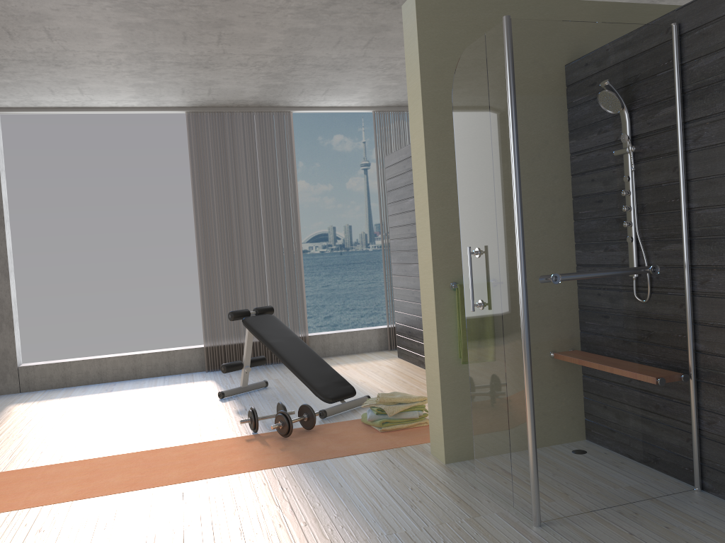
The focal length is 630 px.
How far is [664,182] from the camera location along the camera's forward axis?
272cm

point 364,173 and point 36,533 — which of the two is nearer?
point 36,533

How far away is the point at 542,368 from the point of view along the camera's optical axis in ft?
8.42

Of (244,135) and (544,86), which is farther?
(244,135)

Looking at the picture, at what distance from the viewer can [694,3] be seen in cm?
265

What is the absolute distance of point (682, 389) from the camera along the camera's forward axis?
2.77 metres

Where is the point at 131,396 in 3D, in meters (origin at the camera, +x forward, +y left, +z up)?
(5.67, 2.09, -1.13)

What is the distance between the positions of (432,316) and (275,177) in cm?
384

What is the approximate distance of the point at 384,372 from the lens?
597 cm

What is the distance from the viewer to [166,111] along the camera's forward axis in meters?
6.43

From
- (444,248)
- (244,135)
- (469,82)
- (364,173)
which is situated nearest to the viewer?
(469,82)

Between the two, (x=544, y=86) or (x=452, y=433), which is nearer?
(x=544, y=86)

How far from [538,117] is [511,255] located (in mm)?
569

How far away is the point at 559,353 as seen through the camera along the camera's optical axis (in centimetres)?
259

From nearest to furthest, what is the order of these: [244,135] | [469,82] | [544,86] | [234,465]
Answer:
1. [544,86]
2. [469,82]
3. [234,465]
4. [244,135]

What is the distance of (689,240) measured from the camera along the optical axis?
278 centimetres

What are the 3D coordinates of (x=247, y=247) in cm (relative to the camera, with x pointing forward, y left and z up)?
(670, 123, 25)

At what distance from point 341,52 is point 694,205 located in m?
3.16

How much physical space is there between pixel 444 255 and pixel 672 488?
1515mm

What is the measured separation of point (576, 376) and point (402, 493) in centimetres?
102

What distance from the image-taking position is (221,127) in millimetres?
6631

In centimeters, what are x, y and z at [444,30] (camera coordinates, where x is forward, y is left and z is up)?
(333, -43, 128)

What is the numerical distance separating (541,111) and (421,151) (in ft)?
2.99
